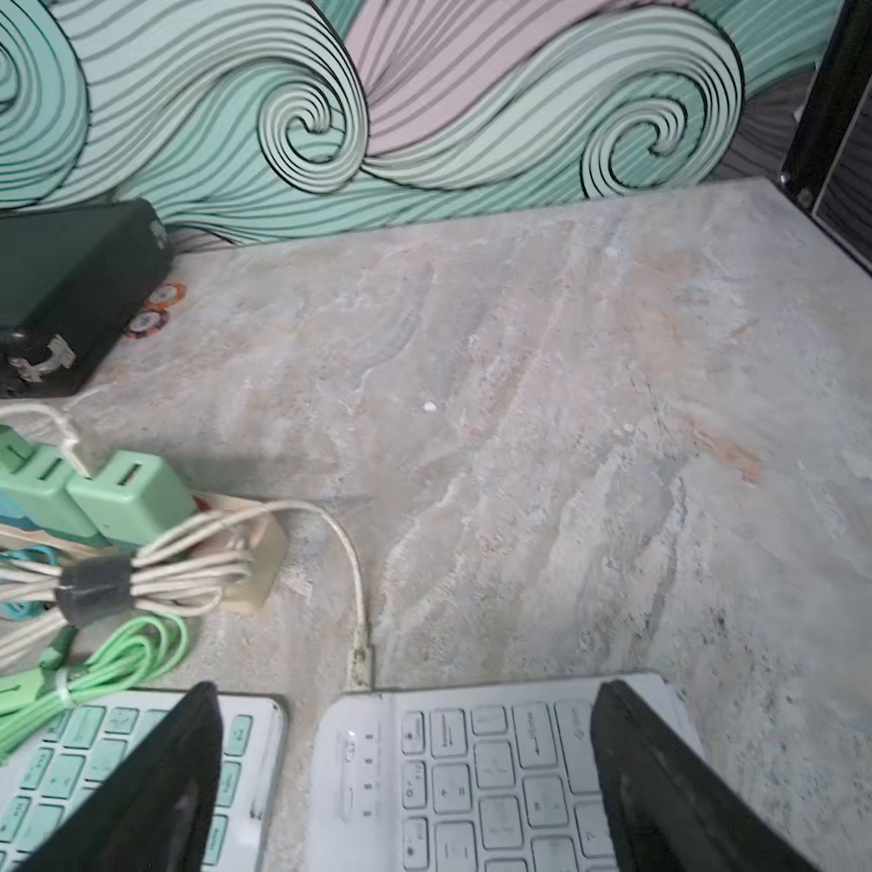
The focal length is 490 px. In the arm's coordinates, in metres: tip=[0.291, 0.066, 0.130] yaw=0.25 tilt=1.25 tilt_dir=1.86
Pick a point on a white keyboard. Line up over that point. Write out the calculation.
White keyboard: pixel (455, 779)
Spot straight below the gripper: (445, 828)
Offset right in the image ≈ 0.005 m
Offset up in the image ≈ 0.015 m
Image right, in the arm's axes = (cos(yaw), sin(yaw)) = (cos(0.25), sin(0.25)) = (0.969, 0.247)
Image up, in the arm's axes = (-sin(yaw), cos(yaw)) = (-0.247, 0.969)
Move = offset right * image right + offset up * image up = 0.005 * (0.969, 0.247) + 0.015 * (-0.247, 0.969) = (0.001, 0.016) m
New position = tip + move = (0.291, 0.066) + (0.001, 0.016) = (0.292, 0.082) m
Distance to move = sqrt(0.001^2 + 0.016^2) = 0.016 m
Lined up already (within 0.02 m)? 0.016 < 0.02, so yes
